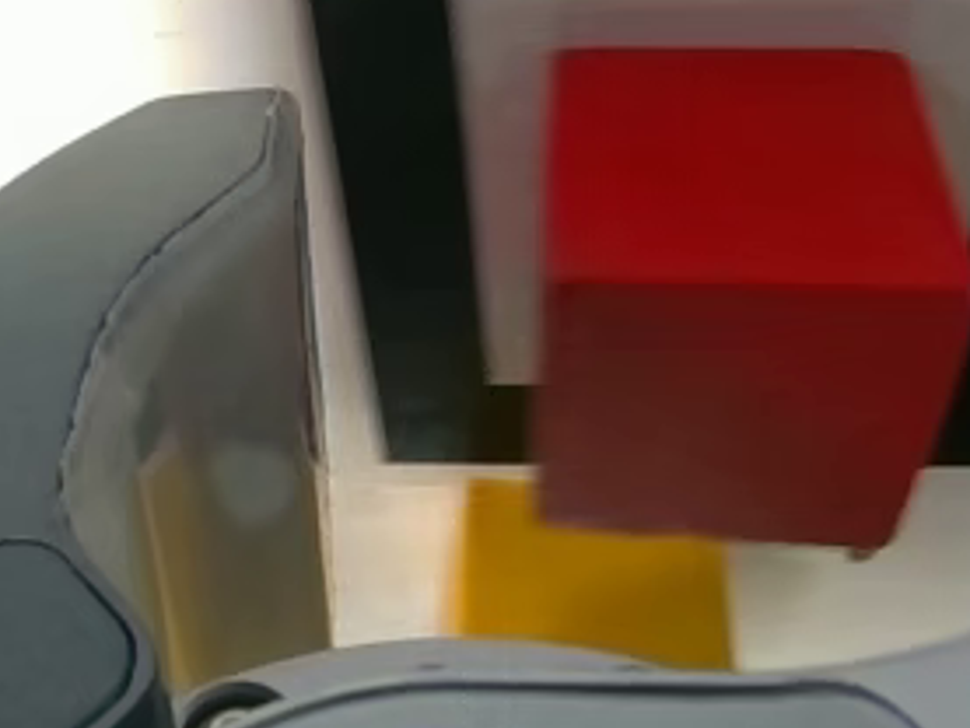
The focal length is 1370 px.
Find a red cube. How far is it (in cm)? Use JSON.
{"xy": [765, 278], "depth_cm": 13.1}
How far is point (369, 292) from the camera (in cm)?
19.1
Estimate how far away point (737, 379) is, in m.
0.138
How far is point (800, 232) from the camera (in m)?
0.134
